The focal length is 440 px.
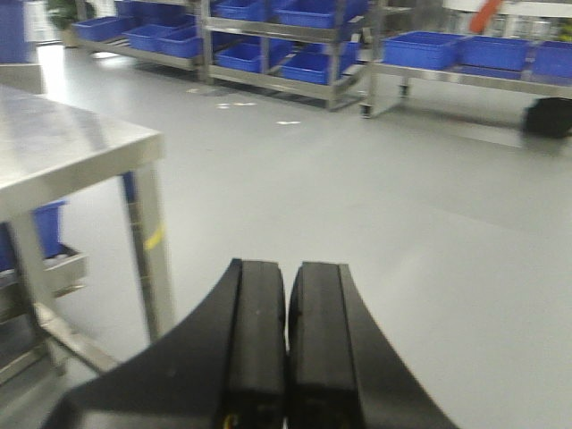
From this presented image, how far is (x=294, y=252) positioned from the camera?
5.508 feet

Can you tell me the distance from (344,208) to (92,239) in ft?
3.53

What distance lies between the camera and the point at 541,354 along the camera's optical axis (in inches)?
48.52

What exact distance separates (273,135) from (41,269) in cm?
190.9

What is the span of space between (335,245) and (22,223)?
107.0 centimetres

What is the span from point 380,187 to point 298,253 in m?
0.71

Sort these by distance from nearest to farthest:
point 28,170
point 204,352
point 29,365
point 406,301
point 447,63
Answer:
1. point 204,352
2. point 28,170
3. point 29,365
4. point 406,301
5. point 447,63

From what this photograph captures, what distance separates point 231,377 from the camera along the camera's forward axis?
7.8 centimetres

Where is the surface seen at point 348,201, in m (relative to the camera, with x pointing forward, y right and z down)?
(2.047, 0.332, 0.028)

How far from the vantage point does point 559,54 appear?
8.967 ft

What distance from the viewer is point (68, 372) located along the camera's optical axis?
1.22m

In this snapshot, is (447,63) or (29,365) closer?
(29,365)

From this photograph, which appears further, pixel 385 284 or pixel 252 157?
pixel 252 157

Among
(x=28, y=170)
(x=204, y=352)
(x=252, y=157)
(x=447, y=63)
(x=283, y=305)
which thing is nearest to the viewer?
(x=204, y=352)

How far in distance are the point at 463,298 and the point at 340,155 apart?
125.6 centimetres

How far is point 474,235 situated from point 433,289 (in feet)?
1.43

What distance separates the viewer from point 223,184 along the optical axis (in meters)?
2.23

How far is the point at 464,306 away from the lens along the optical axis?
140.8 centimetres

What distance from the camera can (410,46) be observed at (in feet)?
9.77

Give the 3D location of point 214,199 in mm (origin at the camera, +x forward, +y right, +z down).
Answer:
(2076, -297, 20)

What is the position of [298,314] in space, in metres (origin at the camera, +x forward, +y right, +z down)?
(0.096, 0.005, 0.026)

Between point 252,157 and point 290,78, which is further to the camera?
point 290,78

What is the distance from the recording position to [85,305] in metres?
1.44
